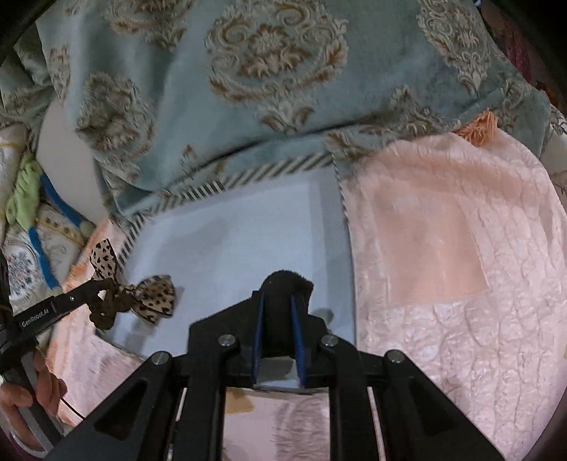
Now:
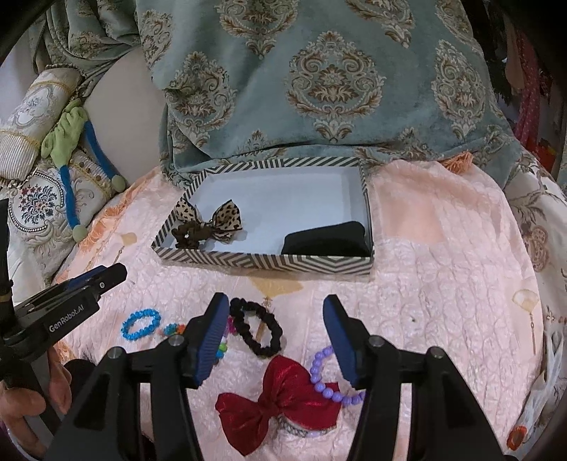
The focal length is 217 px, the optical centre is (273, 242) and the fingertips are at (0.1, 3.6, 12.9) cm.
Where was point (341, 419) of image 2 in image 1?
out of view
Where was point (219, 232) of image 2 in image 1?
[142, 307]
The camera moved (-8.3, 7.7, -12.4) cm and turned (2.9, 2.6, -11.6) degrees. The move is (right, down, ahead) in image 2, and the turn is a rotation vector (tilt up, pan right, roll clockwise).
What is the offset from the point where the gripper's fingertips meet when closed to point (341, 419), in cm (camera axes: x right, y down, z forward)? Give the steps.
Same point in image 1: out of view, so can't triangulate
Estimated depth ≈ 13.7 cm
Right of the camera ≈ 5.9 cm
Down from the camera ≈ 15.6 cm
From the fingertips = (right, down, depth) - fingertips = (5.9, 15.6, 13.7) - (0.1, 3.6, 12.9) = (5.8, 12.0, 0.8) cm
Between the fingers? no
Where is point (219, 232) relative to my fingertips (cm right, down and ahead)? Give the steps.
Same point in image 1: (142, 307)
Lens distortion: too large to triangulate
Estimated depth ≈ 33.2 cm
Right of the camera = (x - centre x) * depth / focal length = (219 - 273) * 33.2 / 217 = -8.3 cm
Down from the camera = (y - centre y) * depth / focal length = (232 - 242) * 33.2 / 217 = -1.5 cm
From the fingertips = (right, down, depth) - fingertips = (-8.3, -1.5, 33.2) - (0.1, 3.6, 12.9) = (-8.4, -5.1, 20.3) cm
Between the fingers? no
